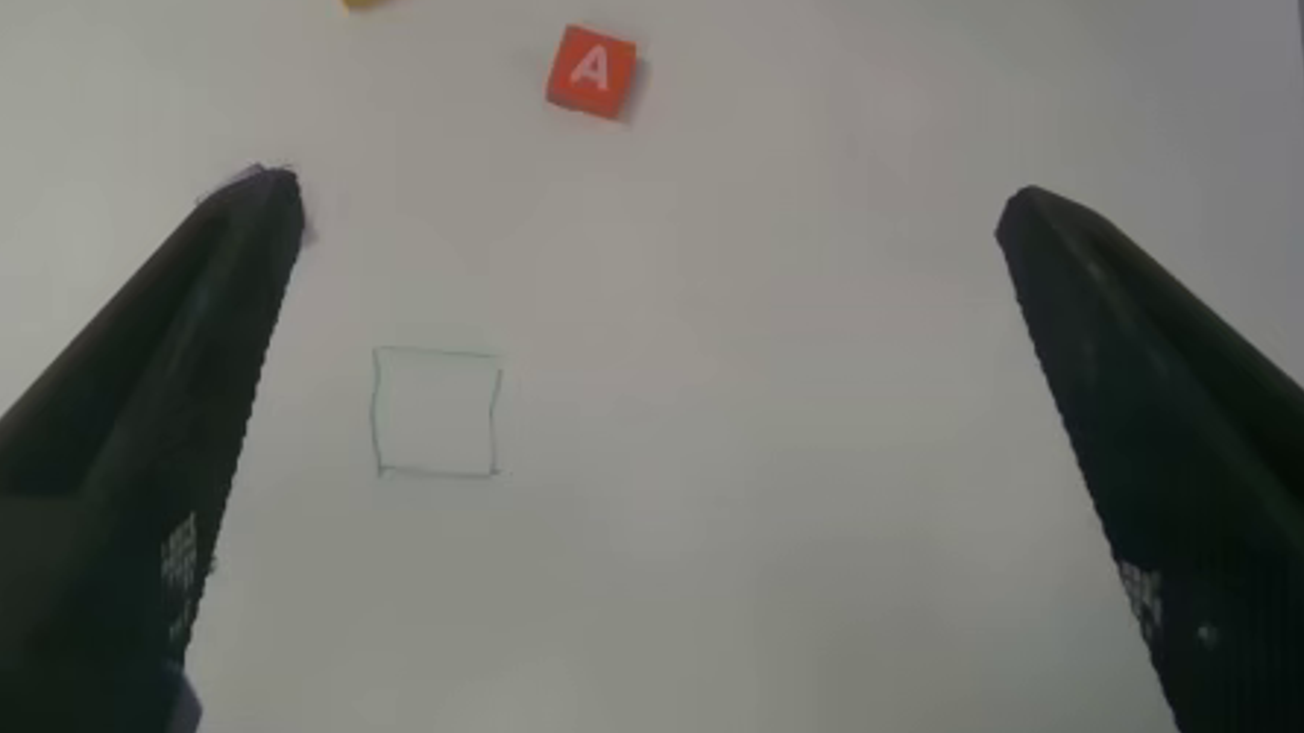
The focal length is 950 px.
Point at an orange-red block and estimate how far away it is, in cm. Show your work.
Pixel: (593, 68)
Endpoints: (554, 61), (632, 85)
Size in pixels = sqrt((632 - 554)^2 + (85 - 61)^2) = 82 px
Actual size: about 3.4 cm
Distance from the camera = focal length * actual size / size in pixels = 950 * 3.4 / 82 = 39.4 cm
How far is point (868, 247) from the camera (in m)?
0.392
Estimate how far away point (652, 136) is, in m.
0.399
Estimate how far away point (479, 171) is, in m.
0.395
